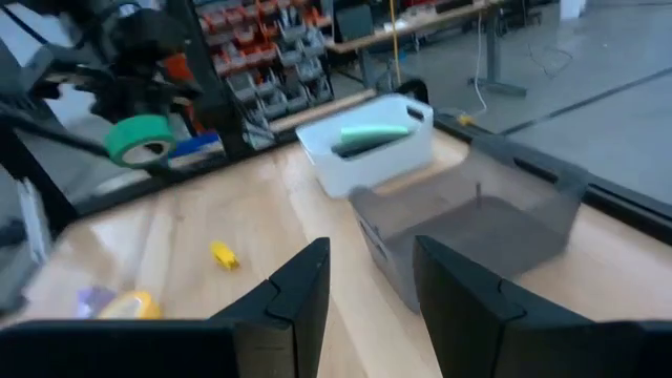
Estimate how far from the lens the spot at (x=315, y=93) is. Measure in inches. Tell me briefly.
About 93.1 in from the camera.
Judge whether the spot at (x=125, y=311) lies more than 20 in away from the camera. Reply YES or NO.
NO
depth from camera for the spot at (x=96, y=314)
Measure in inches. Tell me briefly.
Somewhere near 15.9 in.
Next: depth of the spot at (x=393, y=22) minus depth of the spot at (x=390, y=299). Measure in inches. Tell me briefly.
76.8 in, approximately.
Is the spot at (x=340, y=265) farther from the camera than the spot at (x=566, y=50), or is it the other way around? Answer in a sentence.
The spot at (x=566, y=50) is further.
Please give distance of the spot at (x=390, y=299) from the spot at (x=340, y=265). Measure in inches. Answer in a sentence.
I'd say 3.1 in.
Please determine how far apart the spot at (x=566, y=50) and the spot at (x=96, y=314) are. Measure in inches. Tell me briefly.
Roughly 169.3 in.
